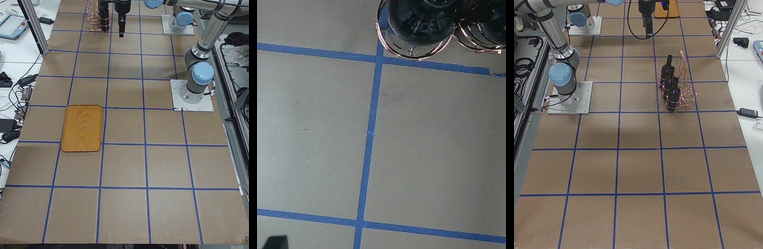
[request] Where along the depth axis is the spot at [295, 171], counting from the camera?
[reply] roughly 0.537 metres
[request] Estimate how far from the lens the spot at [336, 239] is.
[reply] roughly 0.553 metres
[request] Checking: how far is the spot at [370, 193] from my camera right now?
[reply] roughly 0.541 metres
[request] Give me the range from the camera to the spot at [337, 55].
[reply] roughly 0.509 metres
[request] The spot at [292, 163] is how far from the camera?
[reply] roughly 0.535 metres
